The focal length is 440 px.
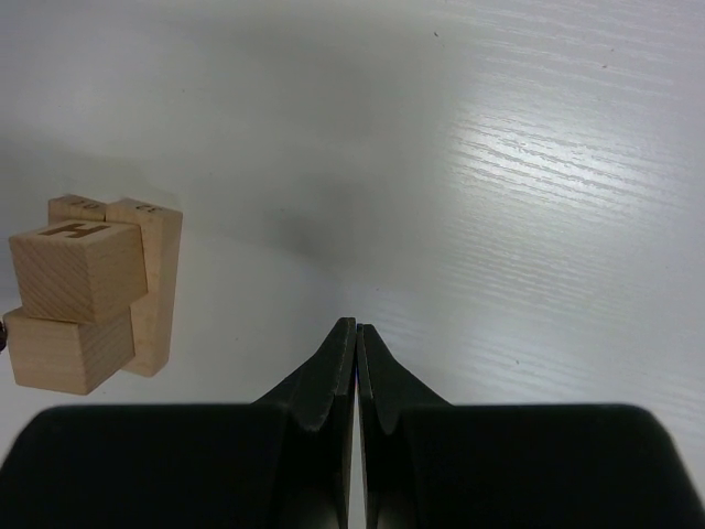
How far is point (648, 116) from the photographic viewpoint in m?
0.148

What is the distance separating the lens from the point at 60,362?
6.21 inches

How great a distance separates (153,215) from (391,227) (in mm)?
94

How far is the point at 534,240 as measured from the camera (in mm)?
166

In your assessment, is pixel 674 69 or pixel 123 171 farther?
pixel 123 171

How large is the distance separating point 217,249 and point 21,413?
151 mm

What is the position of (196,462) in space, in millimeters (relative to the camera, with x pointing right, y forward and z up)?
(-12, 31, -14)

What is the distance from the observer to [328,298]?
184 millimetres

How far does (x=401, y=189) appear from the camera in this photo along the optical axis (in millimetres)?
166

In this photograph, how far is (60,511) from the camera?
0.094ft

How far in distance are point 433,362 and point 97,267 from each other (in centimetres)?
13.4

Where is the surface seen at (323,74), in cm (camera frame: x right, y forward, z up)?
(-1.4, 15.7, 7.1)

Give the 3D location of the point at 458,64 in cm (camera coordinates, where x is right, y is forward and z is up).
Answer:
(3.4, 15.0, 7.2)

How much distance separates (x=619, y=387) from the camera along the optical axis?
18.0 cm

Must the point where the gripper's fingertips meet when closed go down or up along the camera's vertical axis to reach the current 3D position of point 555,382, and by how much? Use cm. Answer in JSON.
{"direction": "down", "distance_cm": 2.7}

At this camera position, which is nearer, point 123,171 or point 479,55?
point 479,55

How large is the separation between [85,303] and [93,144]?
0.229ft

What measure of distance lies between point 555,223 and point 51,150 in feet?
0.675

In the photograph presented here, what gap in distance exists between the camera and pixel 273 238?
179 millimetres

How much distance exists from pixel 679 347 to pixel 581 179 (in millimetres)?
81

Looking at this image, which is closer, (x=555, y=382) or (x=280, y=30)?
(x=280, y=30)

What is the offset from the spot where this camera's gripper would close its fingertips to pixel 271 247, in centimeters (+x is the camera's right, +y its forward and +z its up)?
(-3.4, 3.1, 3.1)

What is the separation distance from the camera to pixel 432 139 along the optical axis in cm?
15.9

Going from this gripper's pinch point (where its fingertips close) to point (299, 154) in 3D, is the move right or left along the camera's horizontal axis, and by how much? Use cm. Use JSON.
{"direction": "left", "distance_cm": 2.1}

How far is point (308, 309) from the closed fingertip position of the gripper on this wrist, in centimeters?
4.3
